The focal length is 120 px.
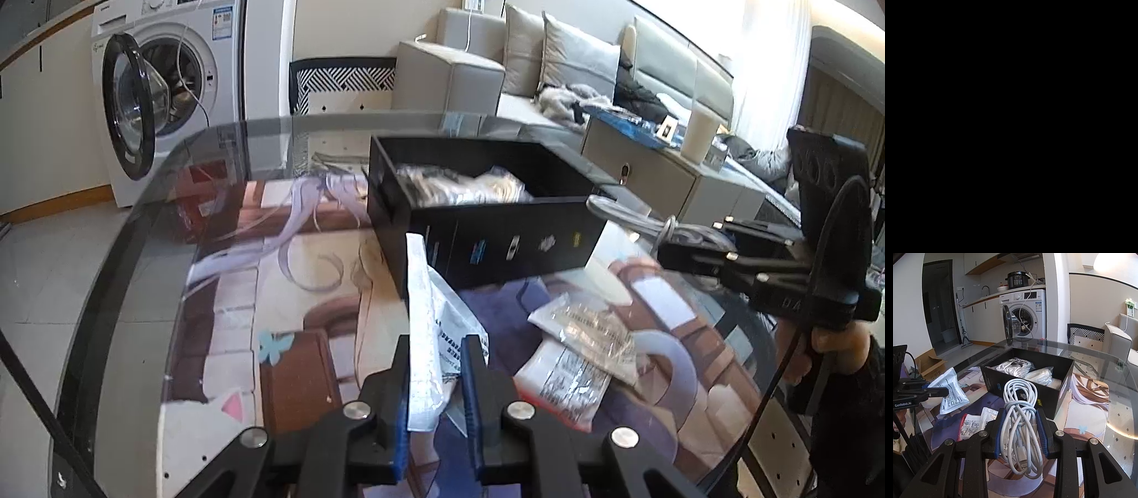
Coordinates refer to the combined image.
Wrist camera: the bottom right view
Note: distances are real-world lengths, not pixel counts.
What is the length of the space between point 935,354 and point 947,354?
826mm

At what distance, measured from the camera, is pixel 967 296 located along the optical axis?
1.875m

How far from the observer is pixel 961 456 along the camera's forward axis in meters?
0.062

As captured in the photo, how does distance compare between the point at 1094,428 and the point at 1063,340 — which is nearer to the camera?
the point at 1094,428

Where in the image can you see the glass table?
(1119, 389)

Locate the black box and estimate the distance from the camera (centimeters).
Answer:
(1053,398), 16.6 centimeters

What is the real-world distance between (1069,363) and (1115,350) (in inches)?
29.38

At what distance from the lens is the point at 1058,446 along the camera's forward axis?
2.61 inches

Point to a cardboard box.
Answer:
(930,364)

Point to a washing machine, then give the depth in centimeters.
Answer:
(1026, 313), 116.2 centimeters

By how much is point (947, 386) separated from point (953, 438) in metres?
0.103

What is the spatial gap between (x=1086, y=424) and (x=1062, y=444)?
15.8 cm

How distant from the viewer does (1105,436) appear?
0.467 feet

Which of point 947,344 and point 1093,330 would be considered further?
point 947,344

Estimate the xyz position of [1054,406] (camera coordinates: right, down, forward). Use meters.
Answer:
(0.062, 0.048, 0.172)

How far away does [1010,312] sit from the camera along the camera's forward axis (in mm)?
1045

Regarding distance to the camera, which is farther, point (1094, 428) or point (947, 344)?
point (947, 344)

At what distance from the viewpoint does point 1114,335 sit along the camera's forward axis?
565 mm

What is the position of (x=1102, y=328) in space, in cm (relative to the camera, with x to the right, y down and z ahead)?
(114.4, -66.1, 112.0)

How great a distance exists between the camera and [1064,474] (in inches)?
1.48

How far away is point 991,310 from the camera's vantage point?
1566 mm
